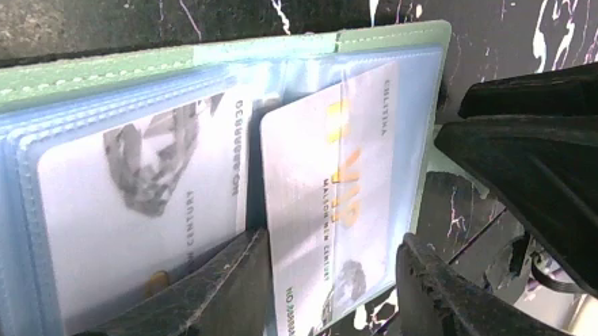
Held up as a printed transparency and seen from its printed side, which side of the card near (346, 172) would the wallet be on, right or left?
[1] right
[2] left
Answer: 2
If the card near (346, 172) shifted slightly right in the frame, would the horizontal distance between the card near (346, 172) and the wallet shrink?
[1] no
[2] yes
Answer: 1
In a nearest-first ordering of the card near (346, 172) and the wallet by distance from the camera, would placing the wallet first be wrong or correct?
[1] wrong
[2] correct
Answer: 2
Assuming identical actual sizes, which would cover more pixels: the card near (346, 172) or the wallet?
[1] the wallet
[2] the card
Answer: 1
